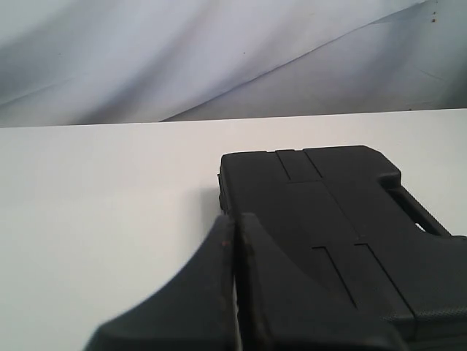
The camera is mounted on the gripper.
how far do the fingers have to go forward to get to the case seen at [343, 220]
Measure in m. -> 0.195 meters along the approach axis.
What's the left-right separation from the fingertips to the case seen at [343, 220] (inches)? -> 4.0 inches right or so.
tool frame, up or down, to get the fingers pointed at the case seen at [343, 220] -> Move the gripper down.
